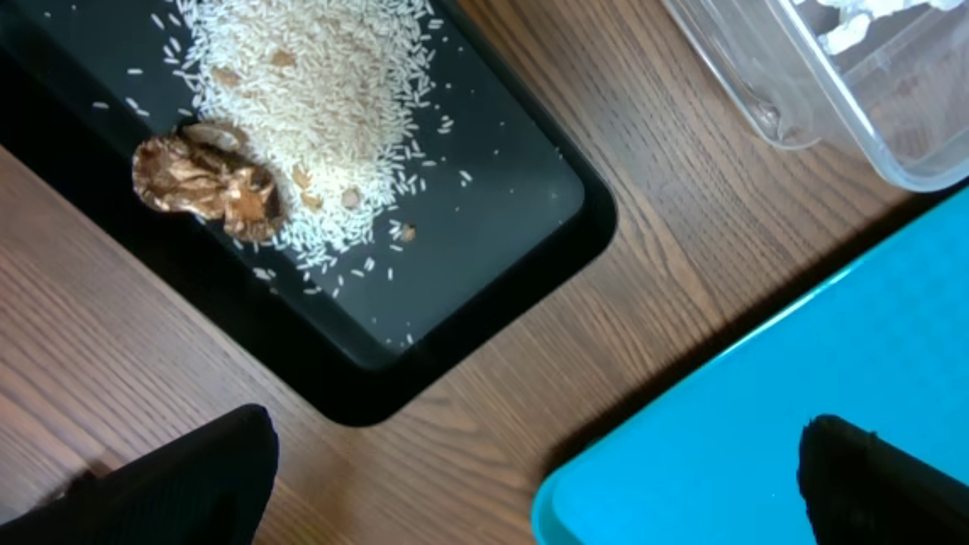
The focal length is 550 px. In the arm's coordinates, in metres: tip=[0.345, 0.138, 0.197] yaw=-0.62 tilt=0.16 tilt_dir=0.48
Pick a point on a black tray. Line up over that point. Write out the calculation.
Black tray: at (514, 231)
Going straight down, the gripper lands at: (512, 187)
Gap right in the picture: about 0.000 m
Gap up in the picture: about -0.024 m
Picture right, in the arm's axes = (cos(yaw), sin(yaw)) = (cos(-0.62), sin(-0.62)) = (0.814, -0.581)
Picture up, in the arm's axes = (-sin(yaw), cos(yaw)) = (0.581, 0.814)
Move = gap right * picture right + gap up * picture up = 0.000 * (0.814, -0.581) + (-0.024) * (0.581, 0.814) = (-0.014, -0.020) m
New position = tip + move = (0.345, 0.138) + (-0.014, -0.020) = (0.331, 0.118) m
Distance to move = sqrt((-0.014)^2 + (-0.020)^2) = 0.024 m
Lined up before moving (within 0.02 m)? 0.024 >= 0.02, so no
